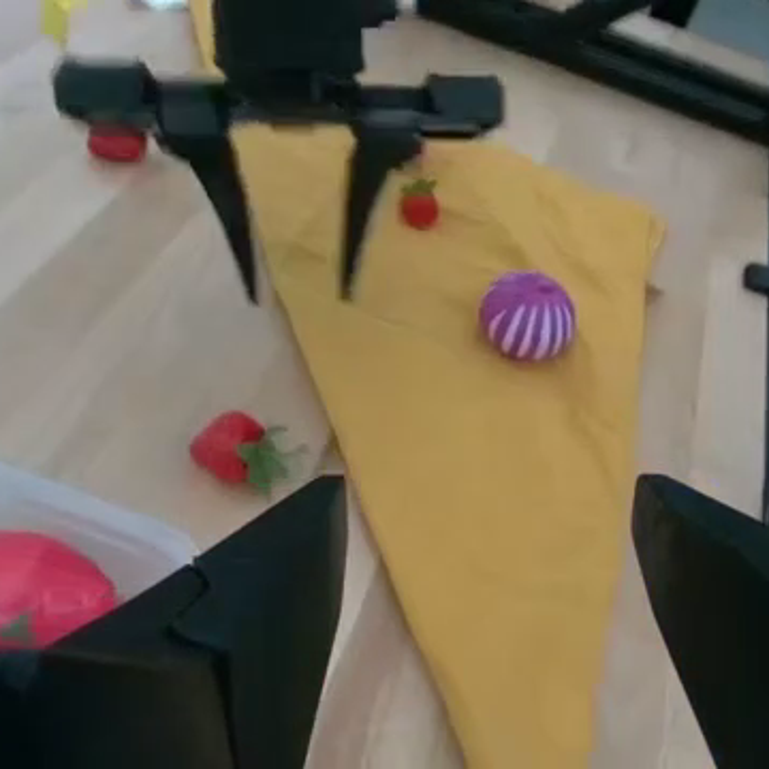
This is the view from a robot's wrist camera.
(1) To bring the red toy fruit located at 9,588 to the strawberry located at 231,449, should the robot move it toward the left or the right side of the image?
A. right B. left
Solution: A. right
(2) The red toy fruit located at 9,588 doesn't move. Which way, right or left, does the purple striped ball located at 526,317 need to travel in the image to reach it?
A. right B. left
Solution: B. left
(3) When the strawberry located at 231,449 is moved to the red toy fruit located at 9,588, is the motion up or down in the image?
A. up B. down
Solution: B. down
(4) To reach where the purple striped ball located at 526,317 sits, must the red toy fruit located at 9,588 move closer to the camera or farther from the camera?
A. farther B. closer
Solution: A. farther
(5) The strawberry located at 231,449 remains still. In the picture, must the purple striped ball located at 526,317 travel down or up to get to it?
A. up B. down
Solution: B. down
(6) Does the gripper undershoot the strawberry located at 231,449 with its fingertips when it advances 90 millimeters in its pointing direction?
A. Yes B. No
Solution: A. Yes
